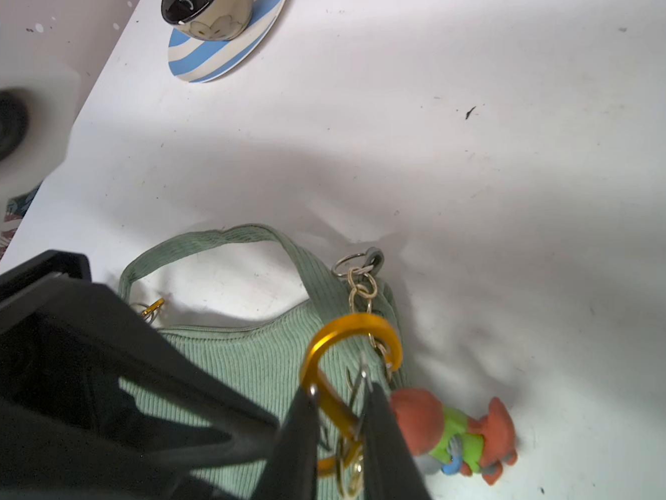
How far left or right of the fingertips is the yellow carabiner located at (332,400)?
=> 2 millimetres to the left
